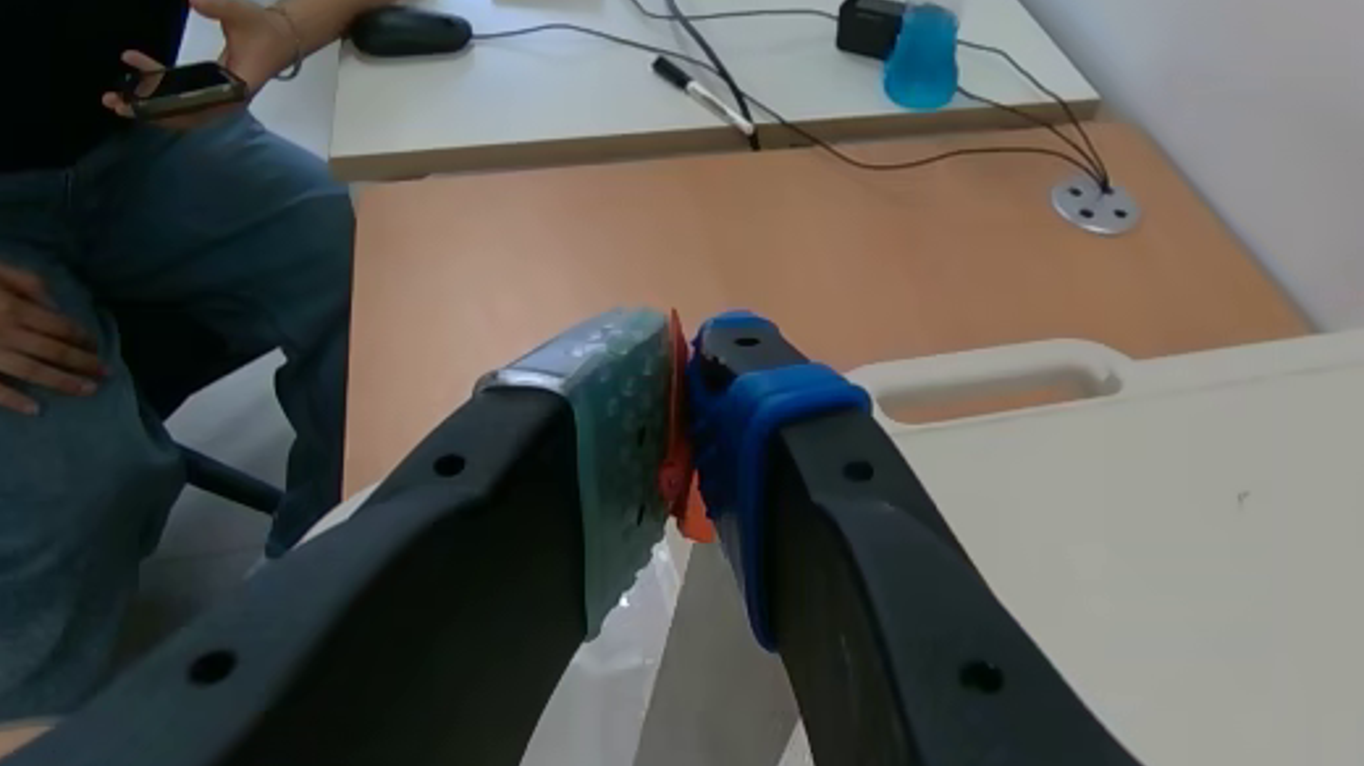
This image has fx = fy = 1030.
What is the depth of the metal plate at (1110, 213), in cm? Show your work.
True size ≈ 7.4 cm
Edge pixels: (1052, 192), (1139, 221)
Apparent size = sqrt((1139 - 1052)^2 + (221 - 192)^2) = 92 px
Depth = focal length * true size / apparent size = 1030 * 7.4 / 92 = 82.8 cm
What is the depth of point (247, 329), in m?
1.077
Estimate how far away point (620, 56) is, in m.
0.958
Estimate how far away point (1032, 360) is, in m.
0.430
